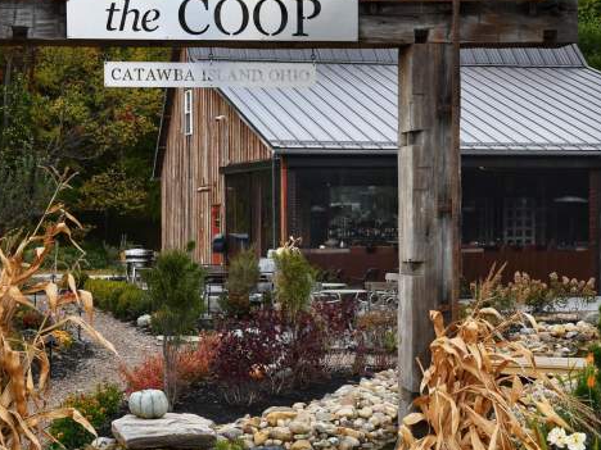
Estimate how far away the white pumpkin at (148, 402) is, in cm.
995.3
